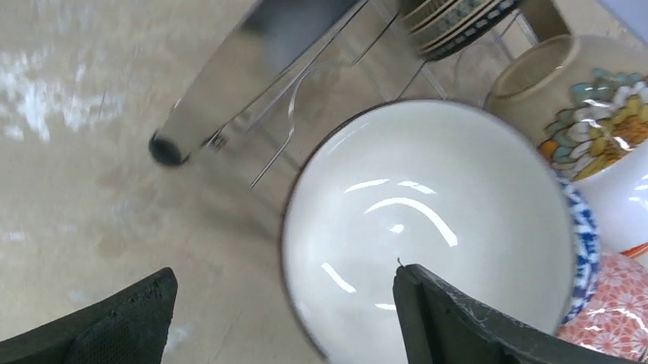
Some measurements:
| jaw tips to the bowl at (427,189) forward along the gripper's axis | 3.7 cm. |
| lateral correction for the bowl at (427,189) | Right. |
